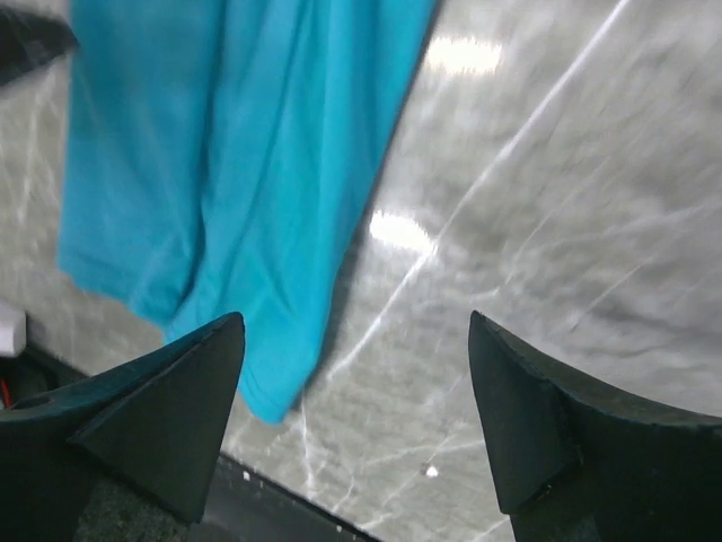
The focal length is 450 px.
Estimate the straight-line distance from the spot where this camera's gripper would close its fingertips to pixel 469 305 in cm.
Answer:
9.2

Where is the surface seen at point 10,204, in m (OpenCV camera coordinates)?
(-0.295, -0.053, 0.360)

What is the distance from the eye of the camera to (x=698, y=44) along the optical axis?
6.30 inches

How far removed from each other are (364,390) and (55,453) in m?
0.213

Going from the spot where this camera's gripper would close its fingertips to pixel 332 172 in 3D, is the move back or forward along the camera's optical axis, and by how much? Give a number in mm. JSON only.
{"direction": "forward", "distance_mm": 62}

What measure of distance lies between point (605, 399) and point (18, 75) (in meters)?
0.216

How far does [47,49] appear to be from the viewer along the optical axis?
0.549 feet

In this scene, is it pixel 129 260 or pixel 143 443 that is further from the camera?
pixel 129 260

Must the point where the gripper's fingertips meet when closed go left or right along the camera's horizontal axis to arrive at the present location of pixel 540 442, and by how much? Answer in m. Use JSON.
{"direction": "right", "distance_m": 0.038}

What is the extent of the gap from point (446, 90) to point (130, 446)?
7.17 inches

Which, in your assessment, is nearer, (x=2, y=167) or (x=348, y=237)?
(x=348, y=237)

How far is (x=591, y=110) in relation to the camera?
0.179 metres

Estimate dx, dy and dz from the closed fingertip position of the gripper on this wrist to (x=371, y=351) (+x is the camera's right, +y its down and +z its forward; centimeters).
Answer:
(0.6, 2.9, 10.5)

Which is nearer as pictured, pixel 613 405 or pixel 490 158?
pixel 613 405

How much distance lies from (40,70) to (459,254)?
0.626ft

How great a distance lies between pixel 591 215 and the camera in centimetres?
18.9

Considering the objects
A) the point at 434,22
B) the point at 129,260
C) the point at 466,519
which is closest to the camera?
the point at 434,22

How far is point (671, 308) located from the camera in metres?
0.187

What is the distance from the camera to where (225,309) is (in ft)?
0.890

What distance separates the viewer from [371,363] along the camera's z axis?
0.256 m

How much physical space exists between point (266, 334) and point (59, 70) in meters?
0.228

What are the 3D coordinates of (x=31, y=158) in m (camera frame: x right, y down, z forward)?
(-0.257, -0.084, 0.333)

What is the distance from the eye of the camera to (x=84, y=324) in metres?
0.365

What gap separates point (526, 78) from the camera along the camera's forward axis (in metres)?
0.185

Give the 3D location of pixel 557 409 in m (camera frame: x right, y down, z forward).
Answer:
(0.032, 0.024, 0.076)

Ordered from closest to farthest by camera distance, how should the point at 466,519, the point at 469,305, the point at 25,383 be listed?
the point at 469,305 < the point at 466,519 < the point at 25,383

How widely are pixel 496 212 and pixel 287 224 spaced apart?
0.112 metres
